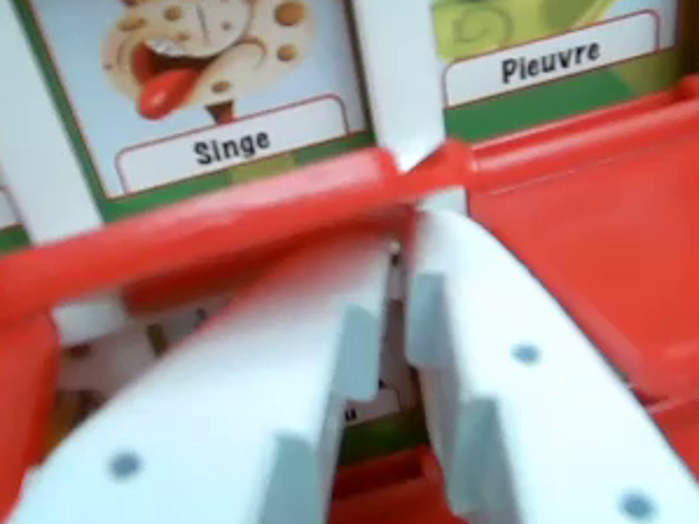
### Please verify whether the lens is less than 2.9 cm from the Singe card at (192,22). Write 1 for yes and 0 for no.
0

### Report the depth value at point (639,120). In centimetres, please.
7.2 cm

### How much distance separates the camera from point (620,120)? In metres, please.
0.072 m

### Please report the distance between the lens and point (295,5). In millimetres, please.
66 mm

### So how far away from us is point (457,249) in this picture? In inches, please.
2.6 in

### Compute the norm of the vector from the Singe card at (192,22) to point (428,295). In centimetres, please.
3.0 cm

